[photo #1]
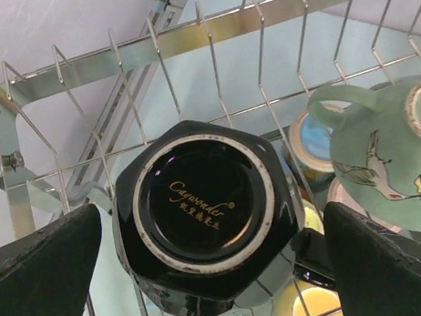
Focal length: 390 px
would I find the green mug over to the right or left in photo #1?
right
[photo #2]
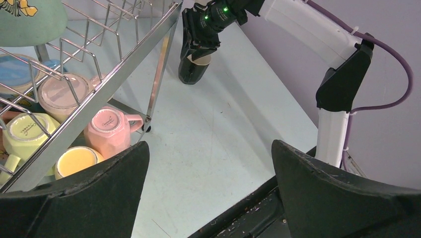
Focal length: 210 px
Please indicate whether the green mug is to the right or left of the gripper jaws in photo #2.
left
